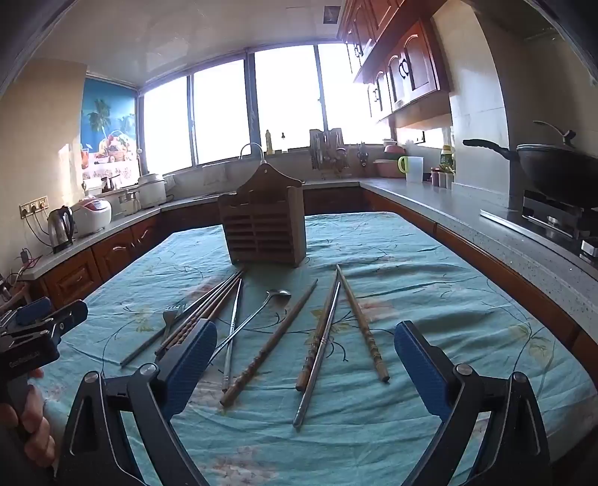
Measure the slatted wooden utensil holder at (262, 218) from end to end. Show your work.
Physical size ≈ 15.5 cm
Opposite edges: (220, 218), (304, 213)
Size in the image = √((304 - 220)² + (218 - 213)²) = 84 px
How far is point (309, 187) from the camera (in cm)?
136.5
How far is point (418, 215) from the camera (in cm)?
59.4
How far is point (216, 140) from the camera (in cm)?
191.1
